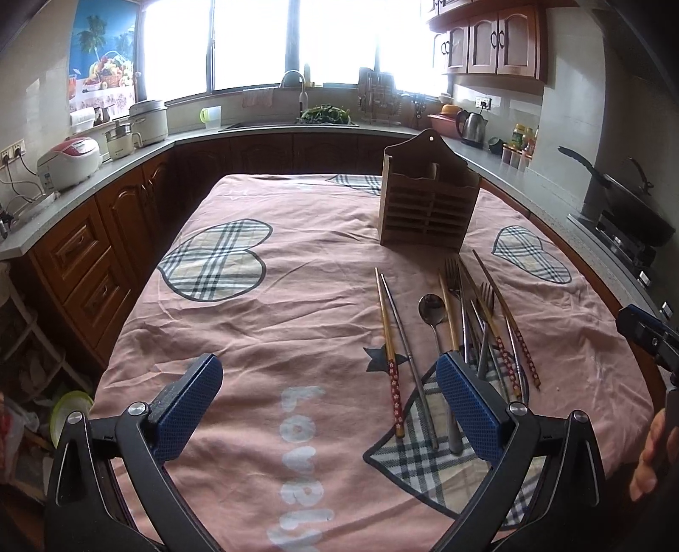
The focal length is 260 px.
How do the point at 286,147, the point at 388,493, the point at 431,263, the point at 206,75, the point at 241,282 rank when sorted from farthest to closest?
the point at 206,75, the point at 286,147, the point at 431,263, the point at 241,282, the point at 388,493

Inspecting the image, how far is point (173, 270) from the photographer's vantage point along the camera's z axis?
32.7cm

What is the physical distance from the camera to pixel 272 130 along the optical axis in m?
1.207

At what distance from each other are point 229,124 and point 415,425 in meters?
1.940

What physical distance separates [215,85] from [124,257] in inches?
63.21

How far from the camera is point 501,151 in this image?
113.7 centimetres

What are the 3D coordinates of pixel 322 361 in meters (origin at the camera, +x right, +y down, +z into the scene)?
(-0.004, 0.076, 0.232)

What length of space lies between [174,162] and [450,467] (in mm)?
1672

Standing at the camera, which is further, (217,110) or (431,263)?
(217,110)

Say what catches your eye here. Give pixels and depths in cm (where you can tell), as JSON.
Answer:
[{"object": "table", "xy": [594, 382]}, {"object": "kettle", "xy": [471, 125], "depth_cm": 120.3}, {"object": "pink cloth", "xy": [263, 340], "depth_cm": 24.7}, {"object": "sink", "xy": [293, 123]}]

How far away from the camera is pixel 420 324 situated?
0.274m

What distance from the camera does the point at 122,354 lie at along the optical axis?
0.702ft

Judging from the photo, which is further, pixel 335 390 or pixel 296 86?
pixel 296 86

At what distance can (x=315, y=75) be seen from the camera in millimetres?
1493

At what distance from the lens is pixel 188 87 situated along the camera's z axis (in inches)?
59.07

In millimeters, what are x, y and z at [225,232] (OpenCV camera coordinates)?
(-168, -76, 407)

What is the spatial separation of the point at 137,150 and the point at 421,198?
5.207ft

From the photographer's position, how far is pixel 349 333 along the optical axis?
26.0 centimetres
